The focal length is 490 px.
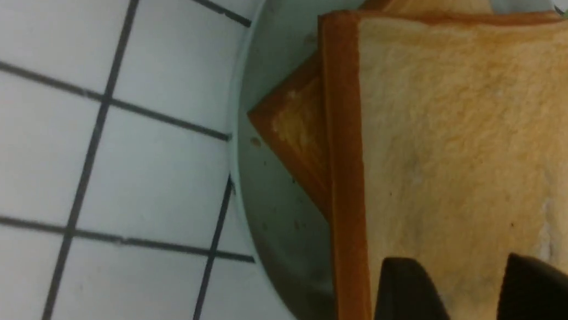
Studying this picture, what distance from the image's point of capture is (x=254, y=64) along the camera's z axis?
17.9 centimetres

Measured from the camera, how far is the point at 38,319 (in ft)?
0.47

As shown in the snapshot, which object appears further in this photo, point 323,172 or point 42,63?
point 323,172

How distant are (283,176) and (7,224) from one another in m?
0.09

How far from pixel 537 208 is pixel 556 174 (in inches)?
0.73

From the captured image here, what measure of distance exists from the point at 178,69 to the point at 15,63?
48mm

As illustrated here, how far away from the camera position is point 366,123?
0.528ft

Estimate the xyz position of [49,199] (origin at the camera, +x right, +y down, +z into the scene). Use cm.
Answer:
(-6.9, 1.2, 14.5)

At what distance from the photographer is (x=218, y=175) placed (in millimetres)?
174

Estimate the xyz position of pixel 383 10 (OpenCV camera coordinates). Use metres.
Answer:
(0.038, -0.057, 0.191)

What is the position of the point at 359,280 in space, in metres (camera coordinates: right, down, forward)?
(0.025, 0.040, 0.163)

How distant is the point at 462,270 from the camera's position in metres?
0.19

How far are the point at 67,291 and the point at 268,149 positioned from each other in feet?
0.27

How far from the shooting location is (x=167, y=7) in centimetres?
16.2

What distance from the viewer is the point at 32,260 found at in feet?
0.47

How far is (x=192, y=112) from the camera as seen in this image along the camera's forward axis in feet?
0.55

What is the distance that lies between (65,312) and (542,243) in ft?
0.62

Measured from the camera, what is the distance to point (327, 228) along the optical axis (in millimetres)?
203

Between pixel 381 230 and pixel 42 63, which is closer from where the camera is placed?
pixel 42 63

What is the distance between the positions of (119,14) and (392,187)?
0.10 metres

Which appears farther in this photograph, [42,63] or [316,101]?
[316,101]
